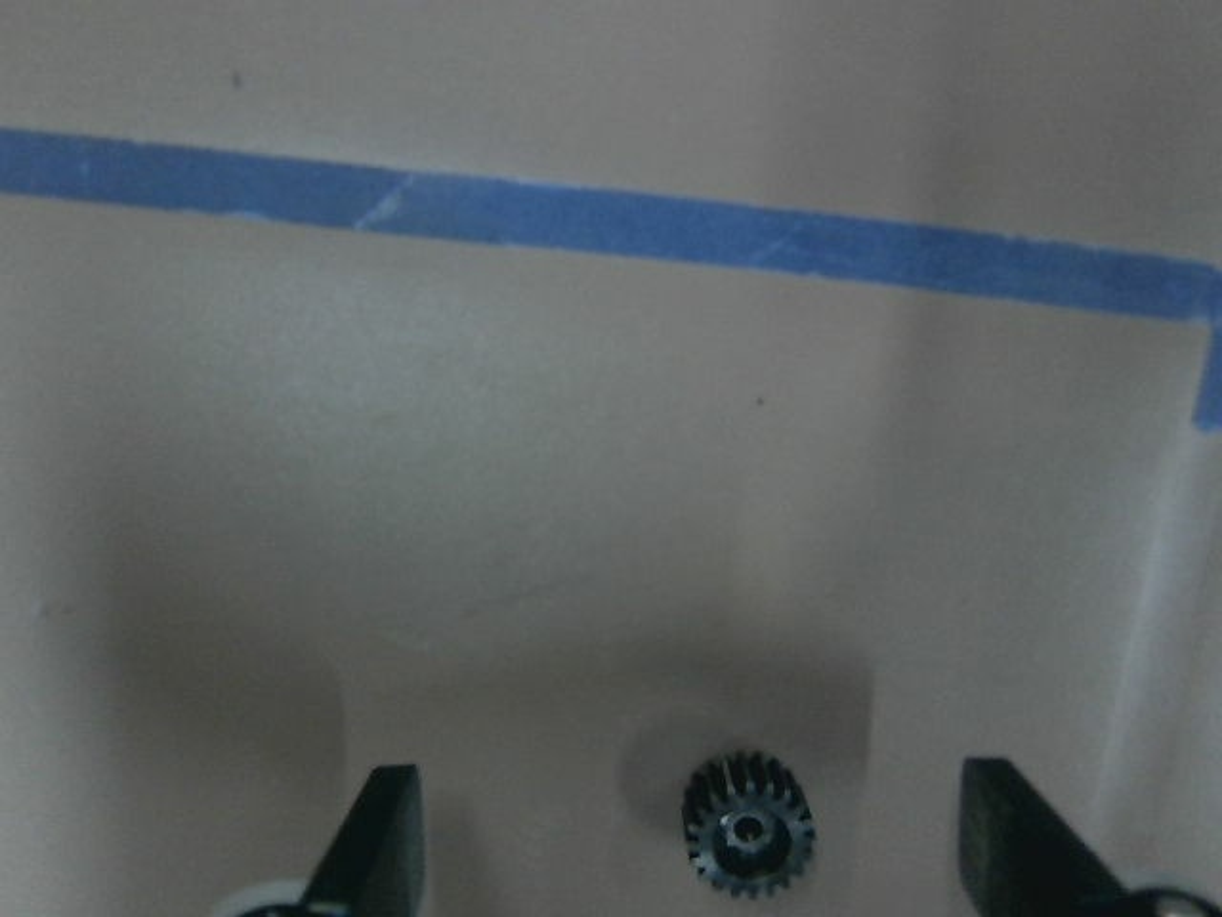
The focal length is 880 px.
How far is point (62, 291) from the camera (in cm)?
13.9
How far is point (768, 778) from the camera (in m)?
0.152
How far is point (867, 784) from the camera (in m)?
0.155
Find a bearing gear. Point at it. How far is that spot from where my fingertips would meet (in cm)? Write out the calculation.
Where the fingertips would meet: pixel (684, 778), depth ≈ 16.0 cm
Bearing gear: pixel (749, 826), depth ≈ 15.3 cm
Ahead = object depth - fingertip depth = 15.3 - 16.0 = -0.7 cm
Right of the fingertips ≈ 1.1 cm
Down from the fingertips ≈ 0.5 cm
Straight-line distance = √(ahead² + right² + down²) = √((-0.7)² + 1.1² + 0.5²) = 1.4 cm
